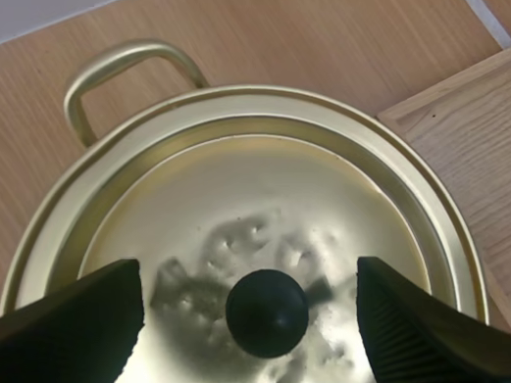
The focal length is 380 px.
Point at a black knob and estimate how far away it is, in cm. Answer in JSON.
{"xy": [266, 304], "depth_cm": 12.0}
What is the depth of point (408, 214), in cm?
15.5
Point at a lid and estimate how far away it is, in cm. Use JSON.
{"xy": [222, 184], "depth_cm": 14.9}
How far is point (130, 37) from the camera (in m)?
0.24
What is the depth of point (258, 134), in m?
0.16
